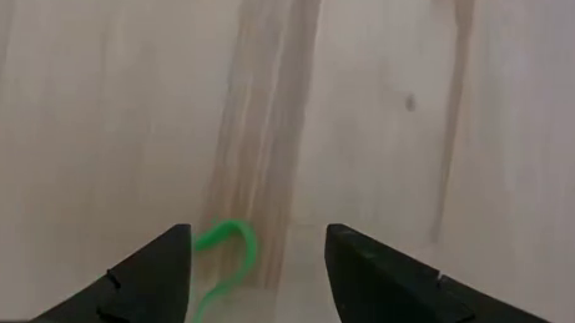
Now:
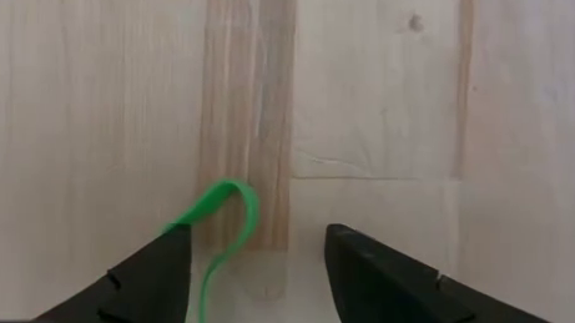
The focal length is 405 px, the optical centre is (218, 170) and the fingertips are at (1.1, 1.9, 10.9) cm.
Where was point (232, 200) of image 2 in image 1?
[233, 239]
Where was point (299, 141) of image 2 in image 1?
[300, 194]
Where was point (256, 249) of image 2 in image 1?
[250, 287]
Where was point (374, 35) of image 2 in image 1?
[375, 108]
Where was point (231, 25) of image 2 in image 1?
[252, 83]
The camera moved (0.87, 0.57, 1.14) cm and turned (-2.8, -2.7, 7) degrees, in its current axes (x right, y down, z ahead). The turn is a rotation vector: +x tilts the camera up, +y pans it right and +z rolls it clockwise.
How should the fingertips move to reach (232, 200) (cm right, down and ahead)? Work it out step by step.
In image 1: (233, 239)
Lens distortion: small
Without the rotation = (233, 239) rotated by (2.8, 2.7, -7) degrees = (259, 216)
Shift in x = 259 - 232 = 27 px
Pixels from centre = 259 - 218 = 41 px
Depth = (focal length · move right - pixels from centre · move ahead) / shift = (405 · 0.87 - 41 · 1.14) / 27 = (352.35 - 46.74) / 27 = 305.61 / 27 = 11.3 cm
Right of the camera = (x - centre x) · depth / focal length = (232 - 218) · 11.3 / 405 = 0.4 cm
Down from the camera = (y - centre y) · depth / focal length = (200 - 170) · 11.3 / 405 = 0.8 cm
From the fingertips = (right, down, depth) - fingertips = (0.4, 0.8, 11.3) - (1.1, 1.9, 10.9) = (-0.7, -1.1, 0.4) cm
Between the fingers? maybe
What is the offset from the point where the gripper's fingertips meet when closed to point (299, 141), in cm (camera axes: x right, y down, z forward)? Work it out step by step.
In image 1: (300, 194)
Lens distortion: small
Without the rotation = (300, 194) rotated by (2.8, 2.7, -7) degrees = (321, 163)
Shift in x = 321 - 299 = 22 px
Pixels from centre = 321 - 218 = 103 px
Depth = (focal length · move right - pixels from centre · move ahead) / shift = (405 · 0.87 - 103 · 1.14) / 22 = (352.35 - 117.42) / 22 = 234.93 / 22 = 10.7 cm
Right of the camera = (x - centre x) · depth / focal length = (299 - 218) · 10.7 / 405 = 2.1 cm
Down from the camera = (y - centre y) · depth / focal length = (141 - 170) · 10.7 / 405 = -0.8 cm
From the fingertips = (right, down, depth) - fingertips = (2.1, -0.8, 10.7) - (1.1, 1.9, 10.9) = (1.0, -2.7, -0.2) cm
Between the fingers? no
